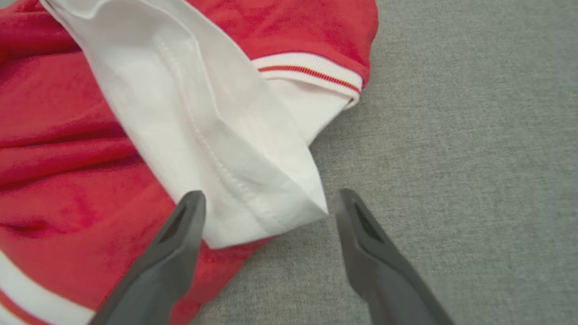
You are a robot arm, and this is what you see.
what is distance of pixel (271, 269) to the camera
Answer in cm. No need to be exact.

Roughly 13 cm from the viewpoint.

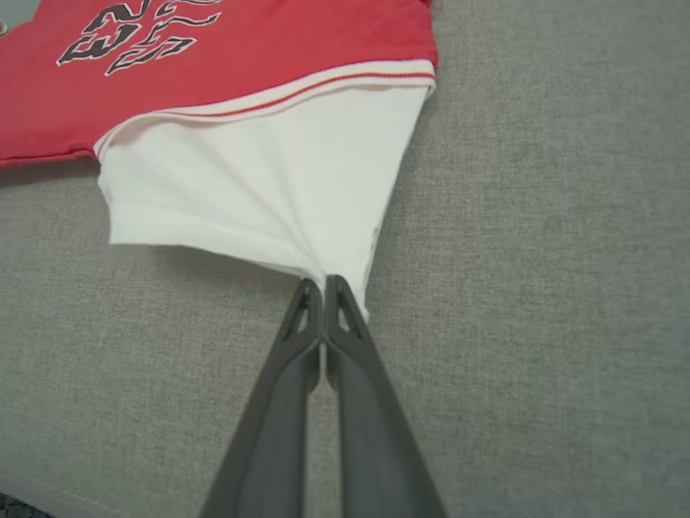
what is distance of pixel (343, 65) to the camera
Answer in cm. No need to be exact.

Roughly 16 cm from the viewpoint.

